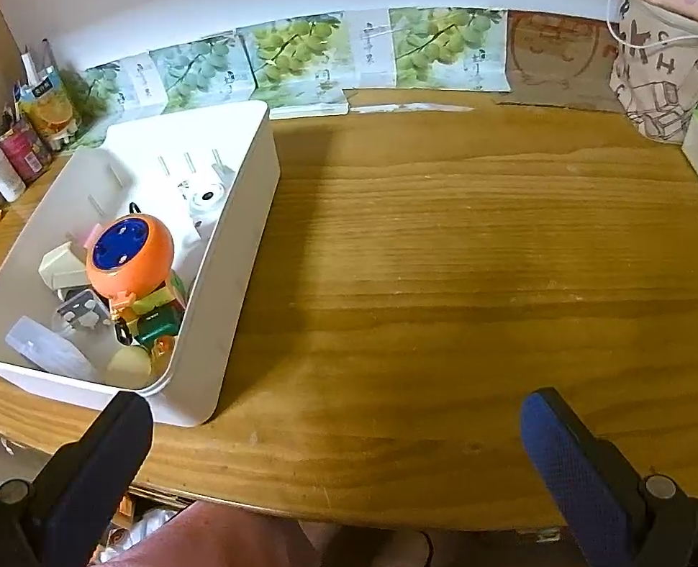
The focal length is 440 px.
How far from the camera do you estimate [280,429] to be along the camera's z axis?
0.31 metres

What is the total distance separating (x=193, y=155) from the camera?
47.5cm

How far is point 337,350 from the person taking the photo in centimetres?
34.1

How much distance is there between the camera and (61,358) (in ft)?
0.99

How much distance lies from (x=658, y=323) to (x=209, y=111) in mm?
474

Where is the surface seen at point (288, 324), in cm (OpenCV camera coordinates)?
(-4.9, 3.3, 36.0)

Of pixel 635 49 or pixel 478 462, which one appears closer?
pixel 478 462

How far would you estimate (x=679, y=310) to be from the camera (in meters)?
0.31

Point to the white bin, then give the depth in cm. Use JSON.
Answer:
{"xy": [239, 275], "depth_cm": 35.9}

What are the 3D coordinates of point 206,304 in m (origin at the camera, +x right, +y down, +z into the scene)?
(-0.098, 0.015, 0.297)

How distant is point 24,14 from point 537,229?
0.81 meters

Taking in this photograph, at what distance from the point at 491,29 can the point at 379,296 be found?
1.305ft

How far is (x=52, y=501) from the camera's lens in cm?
6.1

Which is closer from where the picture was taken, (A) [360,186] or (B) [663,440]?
(B) [663,440]

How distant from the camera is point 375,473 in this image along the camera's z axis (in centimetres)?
28.2

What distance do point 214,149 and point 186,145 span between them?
34 mm

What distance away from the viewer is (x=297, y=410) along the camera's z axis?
316 mm
